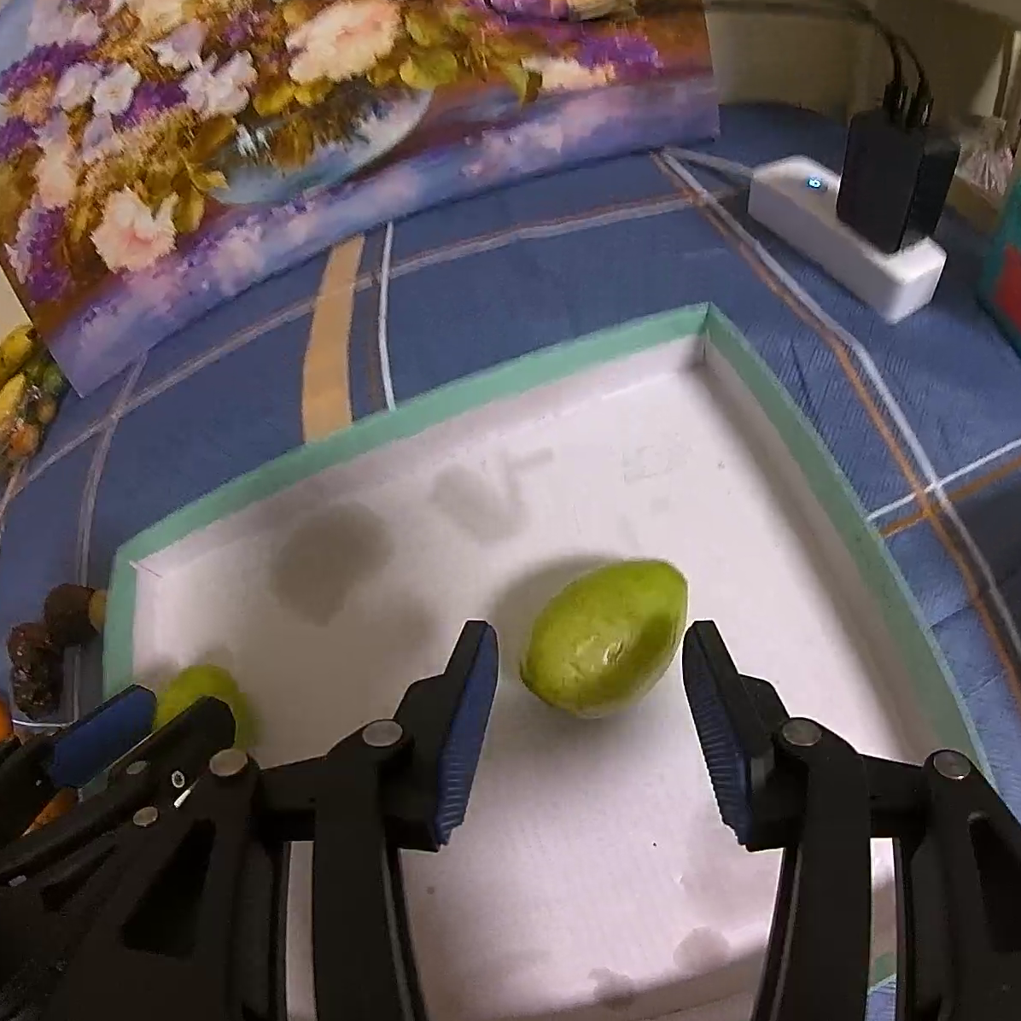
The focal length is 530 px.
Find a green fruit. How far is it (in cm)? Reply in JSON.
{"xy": [609, 632], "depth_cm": 12.9}
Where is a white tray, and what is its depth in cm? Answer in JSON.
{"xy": [595, 883], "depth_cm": 12.5}
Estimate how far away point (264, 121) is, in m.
0.225
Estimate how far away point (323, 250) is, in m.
0.309
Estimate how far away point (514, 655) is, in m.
0.164
